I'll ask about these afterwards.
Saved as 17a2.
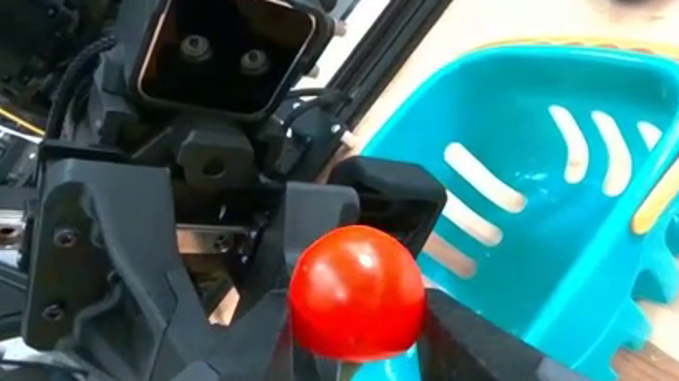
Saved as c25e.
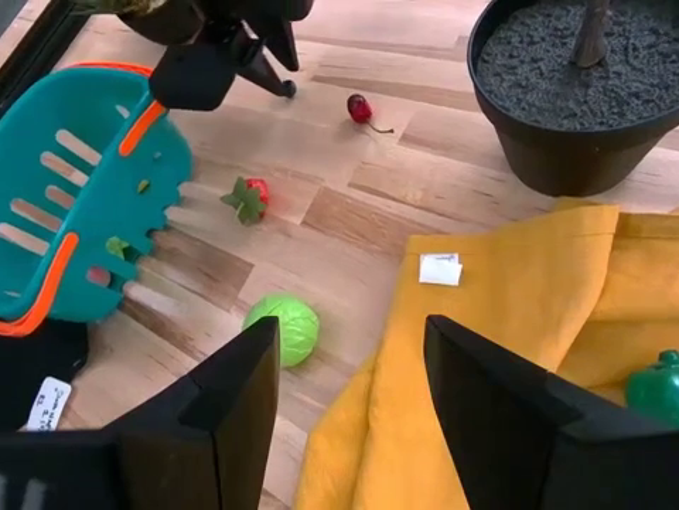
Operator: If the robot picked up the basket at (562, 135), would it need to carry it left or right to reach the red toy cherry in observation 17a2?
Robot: Left.
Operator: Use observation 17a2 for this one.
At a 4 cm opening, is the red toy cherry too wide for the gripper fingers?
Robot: No.
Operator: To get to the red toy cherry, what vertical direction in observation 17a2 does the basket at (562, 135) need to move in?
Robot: Down.
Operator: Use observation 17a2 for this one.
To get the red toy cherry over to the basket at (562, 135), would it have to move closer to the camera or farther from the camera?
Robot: Farther.
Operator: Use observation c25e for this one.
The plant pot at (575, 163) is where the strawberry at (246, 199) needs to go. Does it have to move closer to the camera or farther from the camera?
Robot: Closer.
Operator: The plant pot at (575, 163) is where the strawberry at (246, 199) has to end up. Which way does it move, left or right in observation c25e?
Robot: Right.
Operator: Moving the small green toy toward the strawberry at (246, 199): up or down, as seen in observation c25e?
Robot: Up.
